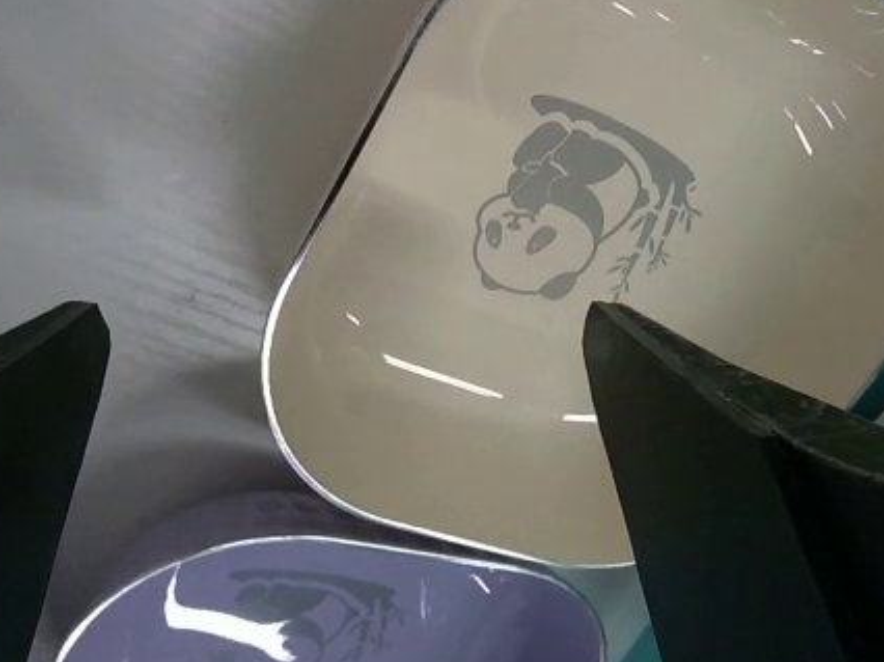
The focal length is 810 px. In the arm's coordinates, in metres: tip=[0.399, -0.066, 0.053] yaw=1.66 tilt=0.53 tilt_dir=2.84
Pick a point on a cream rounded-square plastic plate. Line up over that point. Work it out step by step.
Cream rounded-square plastic plate: pixel (660, 111)
Spot straight below the gripper: (309, 238)
Gap right in the picture: about 0.084 m
Gap up in the picture: about 0.025 m
Picture right, in the arm's axes = (cos(yaw), sin(yaw)) = (cos(1.66), sin(1.66)) = (-0.089, 0.996)
Picture up, in the arm's axes = (-sin(yaw), cos(yaw)) = (-0.996, -0.089)
Move = gap right * picture right + gap up * picture up = 0.084 * (-0.089, 0.996) + 0.025 * (-0.996, -0.089) = (-0.032, 0.081) m
Goal = tip + move = (0.399, -0.066) + (-0.032, 0.081) = (0.367, 0.015) m
Length of the move = sqrt((-0.032)^2 + 0.081^2) = 0.087 m
Lined up before moving (within 0.02 m)? 0.087 >= 0.02, so no
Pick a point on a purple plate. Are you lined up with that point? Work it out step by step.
Purple plate: pixel (310, 619)
Spot straight below the gripper: (309, 238)
Gap right in the picture: about -0.004 m
Gap up in the picture: about -0.122 m
Picture right, in the arm's axes = (cos(yaw), sin(yaw)) = (cos(1.66), sin(1.66)) = (-0.089, 0.996)
Picture up, in the arm's axes = (-sin(yaw), cos(yaw)) = (-0.996, -0.089)
Move = gap right * picture right + gap up * picture up = -0.004 * (-0.089, 0.996) + (-0.122) * (-0.996, -0.089) = (0.122, 0.007) m
Goal = tip + move = (0.399, -0.066) + (0.122, 0.007) = (0.521, -0.059) m
Length of the move = sqrt(0.122^2 + 0.007^2) = 0.122 m
Lined up (within 0.02 m)? 0.122 >= 0.02, so no
